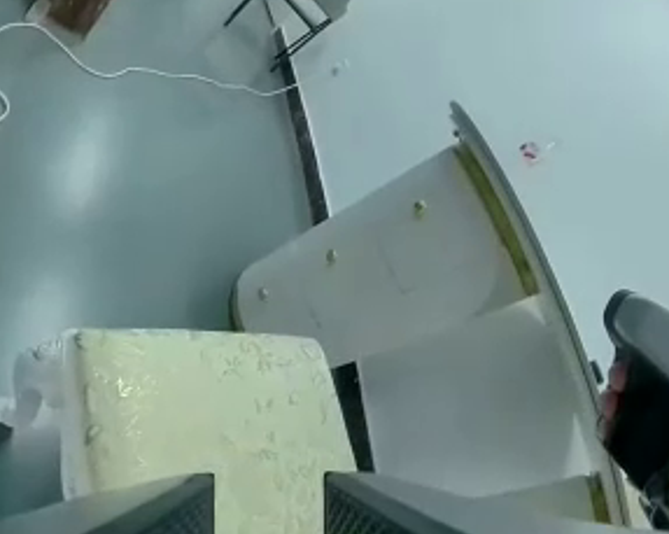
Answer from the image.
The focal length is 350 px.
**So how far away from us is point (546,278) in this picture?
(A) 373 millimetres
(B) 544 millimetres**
B

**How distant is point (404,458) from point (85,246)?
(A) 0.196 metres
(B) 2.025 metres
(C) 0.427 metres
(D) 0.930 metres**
D

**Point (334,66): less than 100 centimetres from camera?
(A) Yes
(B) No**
B

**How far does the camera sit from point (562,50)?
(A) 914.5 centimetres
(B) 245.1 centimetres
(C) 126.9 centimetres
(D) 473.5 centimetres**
C

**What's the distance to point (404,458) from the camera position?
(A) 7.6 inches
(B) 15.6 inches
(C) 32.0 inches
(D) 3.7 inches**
C

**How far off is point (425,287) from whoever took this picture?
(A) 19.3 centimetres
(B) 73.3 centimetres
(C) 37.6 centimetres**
B

